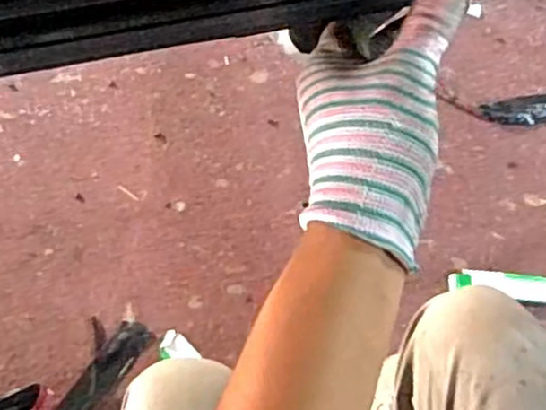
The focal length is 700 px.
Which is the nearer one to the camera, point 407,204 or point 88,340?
point 407,204

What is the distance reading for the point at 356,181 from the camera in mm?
321

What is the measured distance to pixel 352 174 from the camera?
0.321 metres

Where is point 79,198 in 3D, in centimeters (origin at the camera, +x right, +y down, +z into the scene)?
(-36.4, -1.2, 132.2)

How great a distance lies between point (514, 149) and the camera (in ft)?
4.650

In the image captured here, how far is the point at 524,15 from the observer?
1.640m

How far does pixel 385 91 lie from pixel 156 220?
3.352ft

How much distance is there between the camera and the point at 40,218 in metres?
1.295

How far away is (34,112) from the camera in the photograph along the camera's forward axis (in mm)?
1417

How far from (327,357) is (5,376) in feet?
3.137

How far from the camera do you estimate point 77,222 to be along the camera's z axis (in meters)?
1.296

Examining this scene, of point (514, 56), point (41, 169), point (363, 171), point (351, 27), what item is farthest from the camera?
point (514, 56)

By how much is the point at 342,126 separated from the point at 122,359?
0.931 metres

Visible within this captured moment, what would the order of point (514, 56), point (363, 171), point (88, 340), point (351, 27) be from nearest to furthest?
point (363, 171) < point (351, 27) < point (88, 340) < point (514, 56)

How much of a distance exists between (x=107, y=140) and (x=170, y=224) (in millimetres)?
232

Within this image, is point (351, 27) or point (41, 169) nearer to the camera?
point (351, 27)

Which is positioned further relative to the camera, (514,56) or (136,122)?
(514,56)

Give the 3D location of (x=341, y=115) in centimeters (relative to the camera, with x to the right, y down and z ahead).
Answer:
(3.2, -4.2, 33.2)

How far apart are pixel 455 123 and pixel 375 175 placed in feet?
3.918

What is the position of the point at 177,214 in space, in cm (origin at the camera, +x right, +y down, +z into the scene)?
(-17.6, 1.8, 130.1)

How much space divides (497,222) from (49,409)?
871 mm

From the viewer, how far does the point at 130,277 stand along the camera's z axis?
124.4cm

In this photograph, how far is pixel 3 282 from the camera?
1.233 metres
